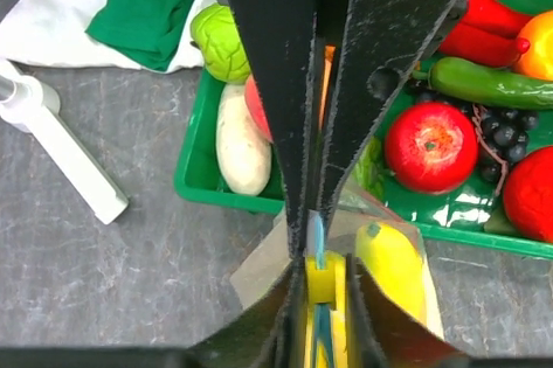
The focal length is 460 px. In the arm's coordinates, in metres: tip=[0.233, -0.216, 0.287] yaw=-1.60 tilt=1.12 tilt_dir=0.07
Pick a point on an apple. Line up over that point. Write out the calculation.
Apple: pixel (431, 151)
Spot straight below the gripper: (325, 269)
Error right in the picture ≈ 0.042 m
Error up in the picture ≈ 0.114 m
Picture right, in the arm's axes = (cos(yaw), sin(yaw)) = (cos(-1.60), sin(-1.60)) = (-0.029, -1.000)
Picture up, in the arm's axes = (-sin(yaw), cos(yaw)) = (1.000, -0.029)
Move = error right × picture right + error up × picture up = 0.042 × (-0.029, -1.000) + 0.114 × (1.000, -0.029) = (0.113, -0.045) m
New position = tip + move = (0.233, -0.216) + (0.113, -0.045) = (0.346, -0.261) m
Distance to move = √(0.113² + (-0.045)²) = 0.122 m
Lined up already (within 0.02 m)? 0.122 ≥ 0.02, so no
